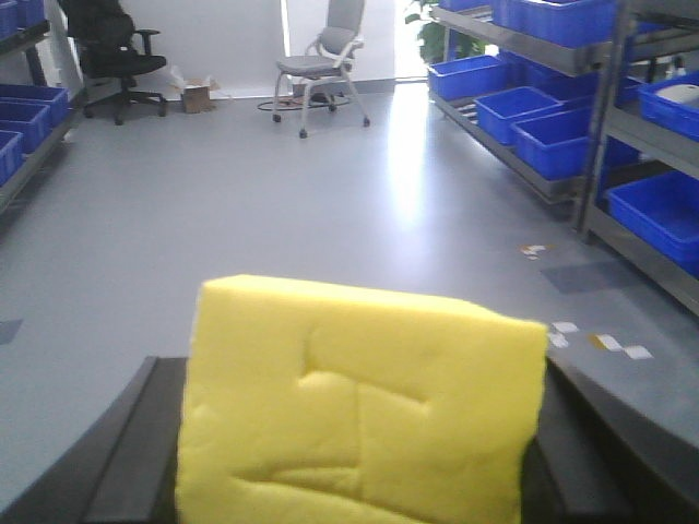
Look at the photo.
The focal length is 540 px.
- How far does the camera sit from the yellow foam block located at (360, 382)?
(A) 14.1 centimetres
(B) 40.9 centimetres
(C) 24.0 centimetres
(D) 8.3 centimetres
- (D)
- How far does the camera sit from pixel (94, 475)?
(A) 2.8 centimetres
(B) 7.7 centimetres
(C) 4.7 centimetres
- (B)
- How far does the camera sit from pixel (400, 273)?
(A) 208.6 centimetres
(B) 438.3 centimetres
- (A)
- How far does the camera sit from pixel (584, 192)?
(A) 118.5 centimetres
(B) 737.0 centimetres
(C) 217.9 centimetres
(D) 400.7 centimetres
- (C)
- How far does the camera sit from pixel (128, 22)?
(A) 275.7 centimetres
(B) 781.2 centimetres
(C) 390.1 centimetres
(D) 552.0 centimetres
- (C)
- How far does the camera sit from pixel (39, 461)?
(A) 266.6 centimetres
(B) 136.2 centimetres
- (B)
